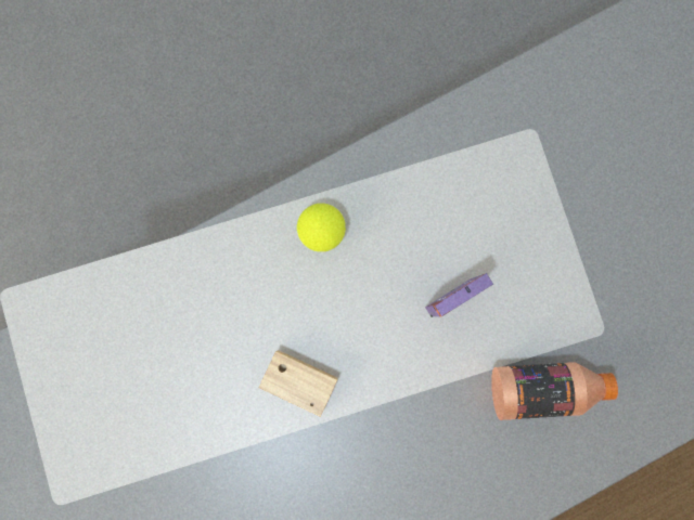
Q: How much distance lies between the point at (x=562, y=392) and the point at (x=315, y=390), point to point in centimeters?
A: roughly 27 cm
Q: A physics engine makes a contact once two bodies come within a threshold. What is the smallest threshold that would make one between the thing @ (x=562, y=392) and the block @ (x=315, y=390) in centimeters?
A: roughly 18 cm
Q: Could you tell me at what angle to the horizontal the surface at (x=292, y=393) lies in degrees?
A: roughly 0°
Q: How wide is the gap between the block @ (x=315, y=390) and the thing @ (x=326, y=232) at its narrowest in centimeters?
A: roughly 12 cm
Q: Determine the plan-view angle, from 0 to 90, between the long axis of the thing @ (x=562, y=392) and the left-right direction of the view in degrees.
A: roughly 4°
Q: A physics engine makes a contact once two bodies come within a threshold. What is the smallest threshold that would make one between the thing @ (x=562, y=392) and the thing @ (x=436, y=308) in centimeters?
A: roughly 8 cm
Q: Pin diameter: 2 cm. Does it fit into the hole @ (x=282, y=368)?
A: no
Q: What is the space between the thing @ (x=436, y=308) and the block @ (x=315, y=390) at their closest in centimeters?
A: roughly 13 cm
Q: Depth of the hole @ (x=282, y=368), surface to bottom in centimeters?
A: roughly 2 cm
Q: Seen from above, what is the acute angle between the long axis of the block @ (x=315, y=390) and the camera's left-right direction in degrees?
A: roughly 25°
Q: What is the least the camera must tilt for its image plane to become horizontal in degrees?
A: roughly 5°
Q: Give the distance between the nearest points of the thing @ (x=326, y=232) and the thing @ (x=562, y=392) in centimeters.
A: roughly 23 cm
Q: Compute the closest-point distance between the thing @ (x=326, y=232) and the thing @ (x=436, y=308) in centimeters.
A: roughly 12 cm
